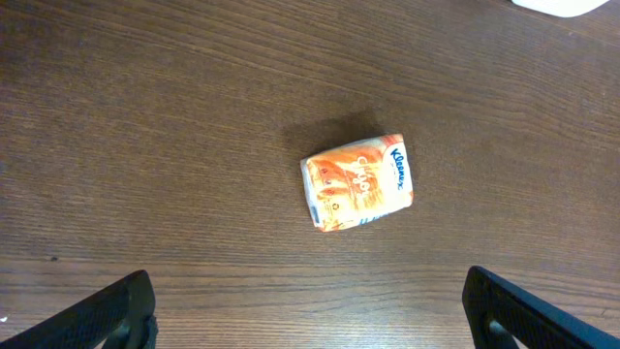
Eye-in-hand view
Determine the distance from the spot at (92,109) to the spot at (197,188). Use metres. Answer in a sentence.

It's about 0.081m.

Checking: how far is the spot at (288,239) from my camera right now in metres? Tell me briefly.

Somewhere near 0.230m.

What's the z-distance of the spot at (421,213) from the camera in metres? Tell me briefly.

0.260m or so.

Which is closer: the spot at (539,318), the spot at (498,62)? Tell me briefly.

the spot at (539,318)

